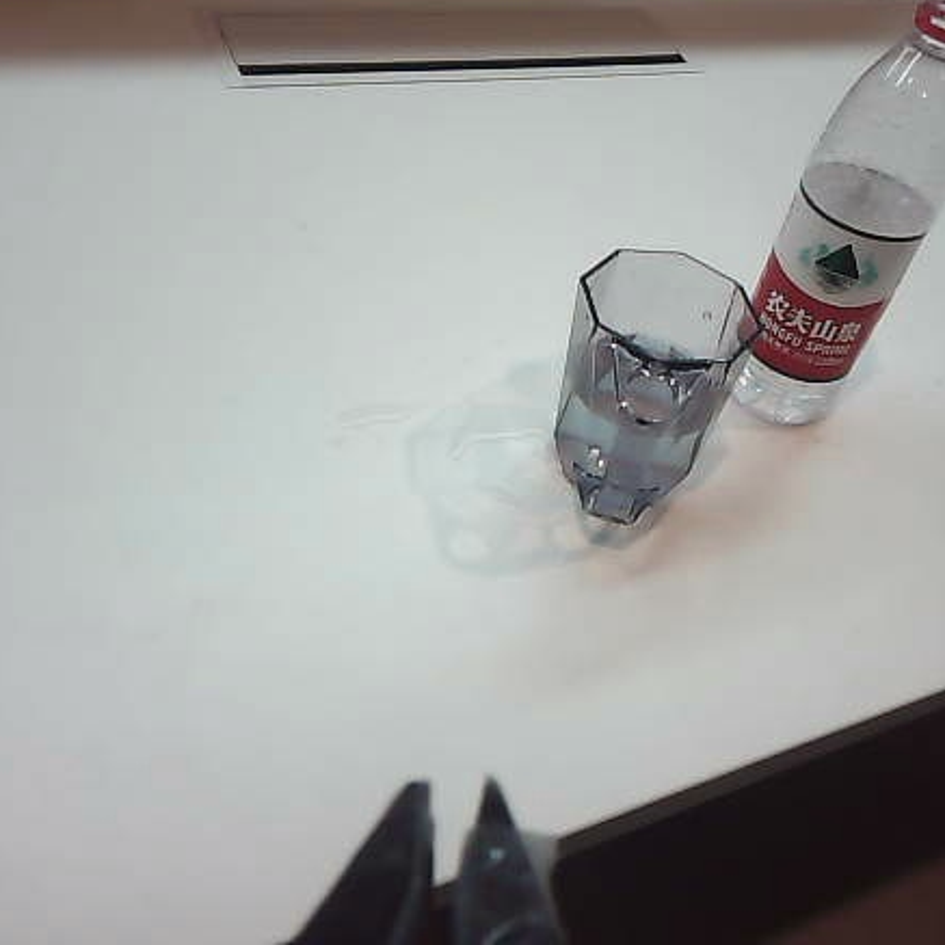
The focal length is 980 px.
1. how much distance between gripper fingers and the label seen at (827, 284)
It measures 42 centimetres.
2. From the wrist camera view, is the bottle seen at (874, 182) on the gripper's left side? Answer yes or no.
No.
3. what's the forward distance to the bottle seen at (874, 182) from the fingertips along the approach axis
38 centimetres forward.
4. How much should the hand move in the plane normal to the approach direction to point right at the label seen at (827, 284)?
In the gripper's frame, pointing the fingers straight at the label seen at (827, 284) calls for a shift of 14 centimetres right and 9 centimetres down.
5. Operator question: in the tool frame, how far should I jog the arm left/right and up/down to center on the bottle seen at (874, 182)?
The gripper should go 15 centimetres right and 4 centimetres down.
